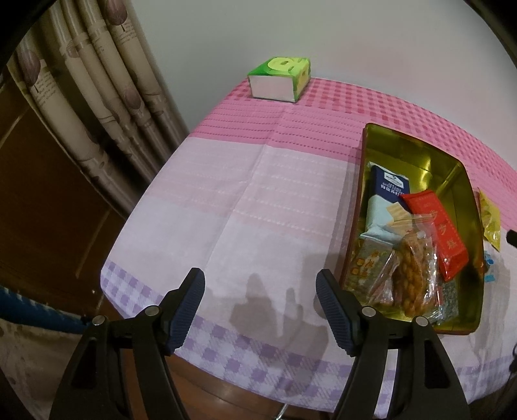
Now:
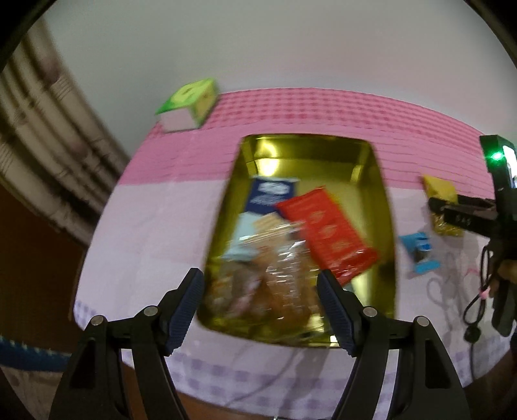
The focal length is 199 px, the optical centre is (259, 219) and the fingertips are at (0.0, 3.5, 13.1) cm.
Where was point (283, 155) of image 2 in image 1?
[389, 152]
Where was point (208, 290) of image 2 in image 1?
[349, 269]
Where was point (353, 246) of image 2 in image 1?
[458, 247]
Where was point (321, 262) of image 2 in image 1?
[439, 254]
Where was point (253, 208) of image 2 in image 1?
[382, 194]
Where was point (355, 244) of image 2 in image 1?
[459, 245]
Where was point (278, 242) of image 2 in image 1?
[415, 230]
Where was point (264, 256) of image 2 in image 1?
[409, 241]
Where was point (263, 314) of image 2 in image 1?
[396, 300]
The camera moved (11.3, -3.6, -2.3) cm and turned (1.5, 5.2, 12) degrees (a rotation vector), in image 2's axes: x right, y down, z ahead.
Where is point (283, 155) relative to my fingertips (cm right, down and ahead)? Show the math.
Match in image 1: (389, 152)
Lens distortion: too large to triangulate
Depth by eye ≈ 27.8 cm
Right of the camera ≈ 3.6 cm
Down from the camera ≈ -9.2 cm
Offset = (right, down, depth) - fingertips = (3.6, -9.2, 27.8) - (0.0, 3.5, 13.1) = (3.6, -12.7, 14.7) cm
If I closed now, would that point be between the fingertips? no
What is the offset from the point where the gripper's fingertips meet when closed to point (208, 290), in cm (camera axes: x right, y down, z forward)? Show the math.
Match in image 1: (349, 269)
Lens distortion: too large to triangulate
Depth by eye ≈ 17.1 cm
Right of the camera ≈ -4.7 cm
Down from the camera ≈ 6.6 cm
Offset = (right, down, depth) - fingertips = (-4.7, 6.6, 17.1) - (0.0, 3.5, 13.1) = (-4.7, 3.1, 4.0) cm
If I closed now, would that point be between the fingertips? no
